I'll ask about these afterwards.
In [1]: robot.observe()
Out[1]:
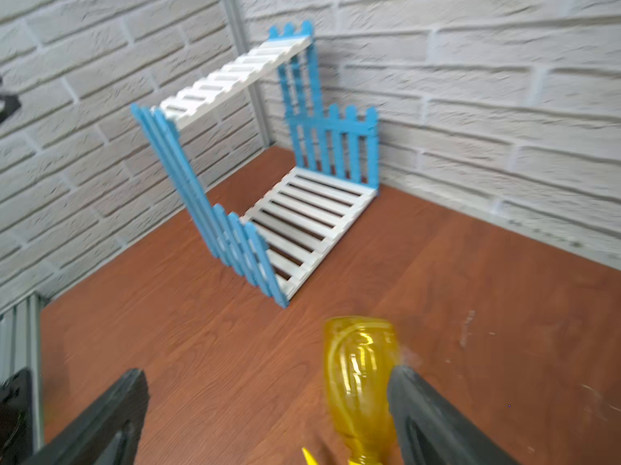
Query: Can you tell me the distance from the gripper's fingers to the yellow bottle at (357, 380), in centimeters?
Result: 23.1 cm
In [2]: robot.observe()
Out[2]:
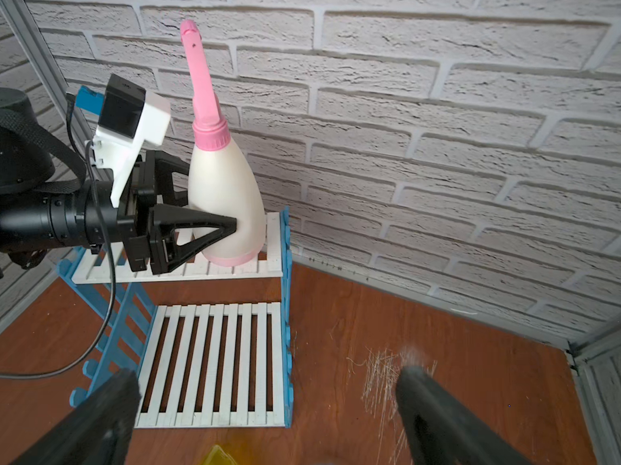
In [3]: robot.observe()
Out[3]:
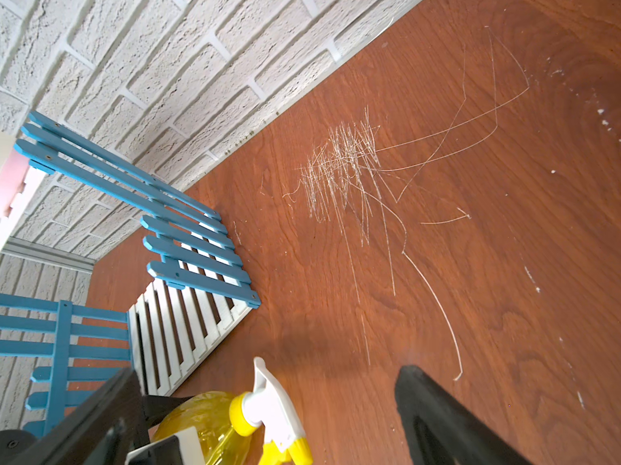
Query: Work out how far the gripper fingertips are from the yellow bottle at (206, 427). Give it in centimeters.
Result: 23.2 cm
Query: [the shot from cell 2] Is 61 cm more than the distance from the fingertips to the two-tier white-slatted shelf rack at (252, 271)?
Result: yes
